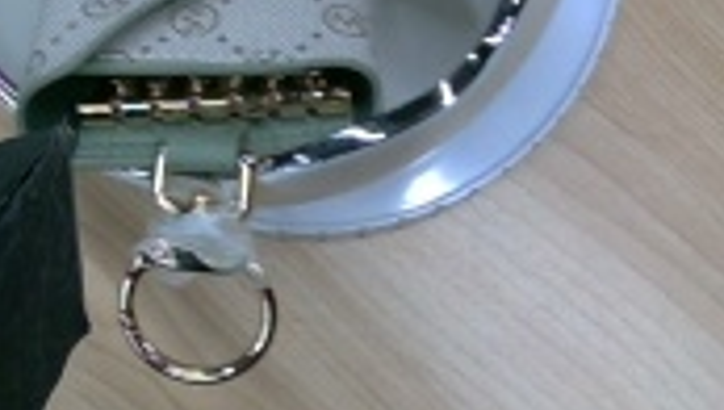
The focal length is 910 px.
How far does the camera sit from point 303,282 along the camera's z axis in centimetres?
24.1

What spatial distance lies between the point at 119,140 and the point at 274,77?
1.21 inches

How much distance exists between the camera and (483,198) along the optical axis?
9.69 inches

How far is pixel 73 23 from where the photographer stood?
0.154 meters

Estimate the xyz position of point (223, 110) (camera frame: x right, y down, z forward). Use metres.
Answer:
(-0.025, -0.017, 0.162)

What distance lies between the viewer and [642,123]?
0.825 ft

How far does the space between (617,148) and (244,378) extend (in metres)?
0.117

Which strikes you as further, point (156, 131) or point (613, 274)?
point (613, 274)

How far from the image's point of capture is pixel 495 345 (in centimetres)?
24.2

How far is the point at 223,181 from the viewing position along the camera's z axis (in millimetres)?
159

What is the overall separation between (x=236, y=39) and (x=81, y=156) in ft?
0.118

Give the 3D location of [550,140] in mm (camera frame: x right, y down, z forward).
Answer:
(51, -18, 249)

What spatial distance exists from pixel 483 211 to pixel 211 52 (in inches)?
4.32

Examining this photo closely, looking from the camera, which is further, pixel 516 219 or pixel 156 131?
pixel 516 219

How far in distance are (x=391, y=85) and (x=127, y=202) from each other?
4.14 inches

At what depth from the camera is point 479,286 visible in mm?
243

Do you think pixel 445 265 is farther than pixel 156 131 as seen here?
Yes

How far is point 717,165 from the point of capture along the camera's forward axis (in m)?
0.251

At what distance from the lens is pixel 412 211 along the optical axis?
0.231 m

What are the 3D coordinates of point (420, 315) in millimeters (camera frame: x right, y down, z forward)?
(15, 28, 242)
